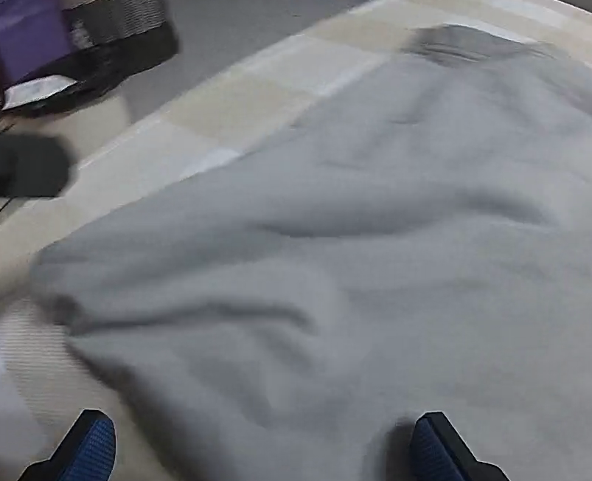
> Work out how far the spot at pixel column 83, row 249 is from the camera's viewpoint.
14.8 cm
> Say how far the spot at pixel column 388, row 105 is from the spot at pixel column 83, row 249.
16.5 cm
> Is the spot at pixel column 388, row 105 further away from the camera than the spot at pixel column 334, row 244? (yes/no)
yes
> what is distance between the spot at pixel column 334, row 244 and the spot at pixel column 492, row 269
5.7 cm
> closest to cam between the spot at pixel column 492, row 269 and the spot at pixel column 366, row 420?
the spot at pixel column 366, row 420
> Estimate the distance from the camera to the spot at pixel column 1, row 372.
13.4 cm
